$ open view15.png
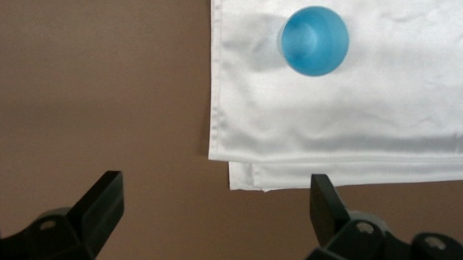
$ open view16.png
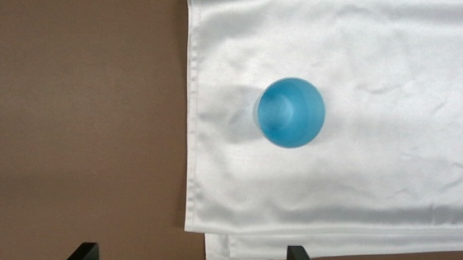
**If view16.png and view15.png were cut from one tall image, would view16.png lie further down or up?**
up

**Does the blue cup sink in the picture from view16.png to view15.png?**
no

